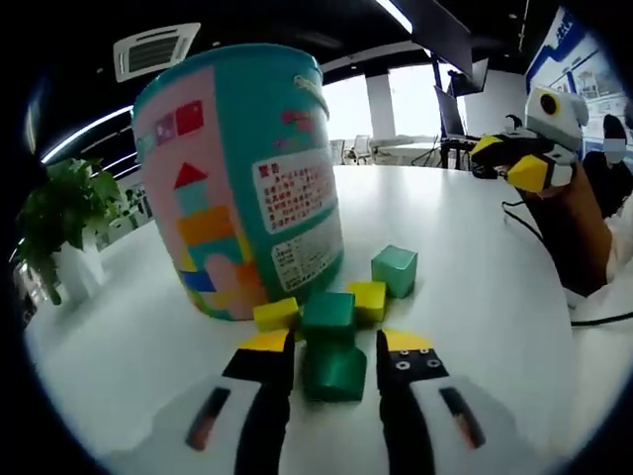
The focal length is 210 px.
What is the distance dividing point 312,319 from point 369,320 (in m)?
0.048

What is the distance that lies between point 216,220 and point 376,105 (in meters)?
5.234

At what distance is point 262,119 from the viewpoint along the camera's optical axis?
4.17 inches

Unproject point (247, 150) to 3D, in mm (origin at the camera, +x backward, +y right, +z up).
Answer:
(-109, -49, 53)

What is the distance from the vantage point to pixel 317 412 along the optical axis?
8.6cm

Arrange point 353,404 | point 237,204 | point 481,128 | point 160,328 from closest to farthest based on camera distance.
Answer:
point 353,404 < point 237,204 < point 160,328 < point 481,128

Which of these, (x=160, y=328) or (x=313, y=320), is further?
(x=160, y=328)

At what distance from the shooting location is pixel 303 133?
12.9cm

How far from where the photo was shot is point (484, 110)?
265.1cm

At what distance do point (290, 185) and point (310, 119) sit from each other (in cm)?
5.2

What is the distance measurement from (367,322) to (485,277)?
0.124m

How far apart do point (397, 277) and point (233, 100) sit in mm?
164

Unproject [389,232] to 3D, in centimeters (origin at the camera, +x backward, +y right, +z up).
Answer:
(-26.8, 7.8, 1.2)

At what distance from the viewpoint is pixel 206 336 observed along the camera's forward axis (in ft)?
0.461

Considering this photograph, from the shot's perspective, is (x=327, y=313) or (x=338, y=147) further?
(x=338, y=147)

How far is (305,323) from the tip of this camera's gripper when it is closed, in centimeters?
1.7

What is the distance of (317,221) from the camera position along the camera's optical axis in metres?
0.160

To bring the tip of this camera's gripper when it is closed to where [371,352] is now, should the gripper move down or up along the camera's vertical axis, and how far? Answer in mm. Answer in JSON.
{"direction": "down", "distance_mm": 22}

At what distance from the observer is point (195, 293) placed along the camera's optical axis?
0.148 meters

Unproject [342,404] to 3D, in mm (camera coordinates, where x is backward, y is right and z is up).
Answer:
(-90, 7, -91)

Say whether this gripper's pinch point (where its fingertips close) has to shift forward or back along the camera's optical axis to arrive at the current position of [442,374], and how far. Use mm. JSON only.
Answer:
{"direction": "back", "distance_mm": 69}

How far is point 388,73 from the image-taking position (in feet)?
11.636

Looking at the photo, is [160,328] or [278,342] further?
[160,328]

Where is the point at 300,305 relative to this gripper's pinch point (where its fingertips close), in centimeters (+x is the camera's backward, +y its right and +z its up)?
(-4.4, -2.3, -0.4)

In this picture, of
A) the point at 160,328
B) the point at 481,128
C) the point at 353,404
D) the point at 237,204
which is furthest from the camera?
the point at 481,128

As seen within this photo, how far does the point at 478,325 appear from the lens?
11.6cm

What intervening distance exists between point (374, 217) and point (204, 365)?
11.55 inches
